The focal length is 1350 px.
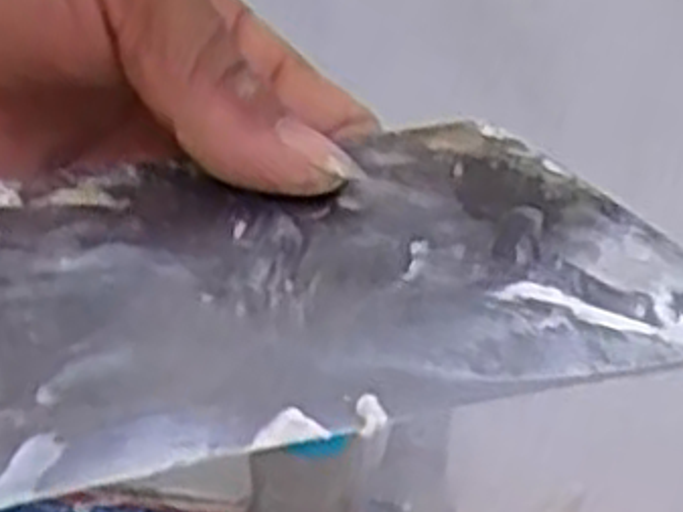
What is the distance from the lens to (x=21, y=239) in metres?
0.246

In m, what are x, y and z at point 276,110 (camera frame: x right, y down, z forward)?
(-0.013, -0.029, 0.268)

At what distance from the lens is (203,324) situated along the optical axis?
229 millimetres

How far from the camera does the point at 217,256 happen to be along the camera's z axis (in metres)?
0.247

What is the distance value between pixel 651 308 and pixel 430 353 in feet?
0.146

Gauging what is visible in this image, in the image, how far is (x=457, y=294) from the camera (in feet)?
0.791

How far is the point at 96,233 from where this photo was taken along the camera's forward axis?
25.1 centimetres

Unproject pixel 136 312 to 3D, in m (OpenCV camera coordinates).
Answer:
(-0.035, 0.010, 0.230)

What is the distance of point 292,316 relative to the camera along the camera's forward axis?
234 millimetres

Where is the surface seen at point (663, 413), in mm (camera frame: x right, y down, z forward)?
(253, 125, 1057)

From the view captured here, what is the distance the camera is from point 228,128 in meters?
0.266

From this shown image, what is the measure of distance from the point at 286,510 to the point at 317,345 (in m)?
0.624

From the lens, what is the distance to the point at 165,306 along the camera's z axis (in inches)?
9.14

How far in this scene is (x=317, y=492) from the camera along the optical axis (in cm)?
82.4
